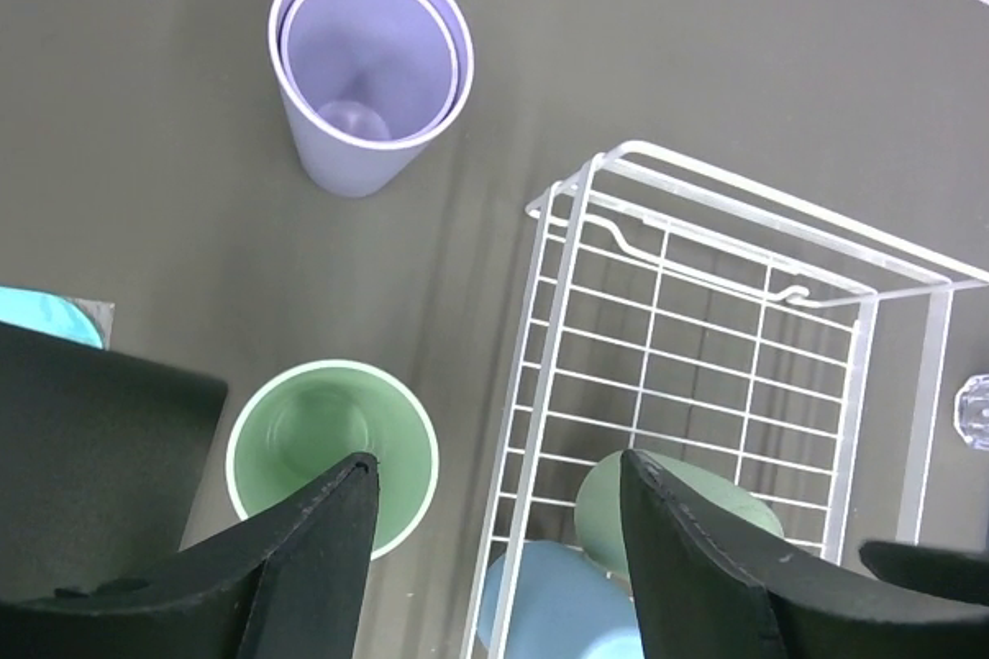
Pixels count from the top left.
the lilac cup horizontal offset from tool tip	Left: 7.3 cm.
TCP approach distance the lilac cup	28.1 cm.
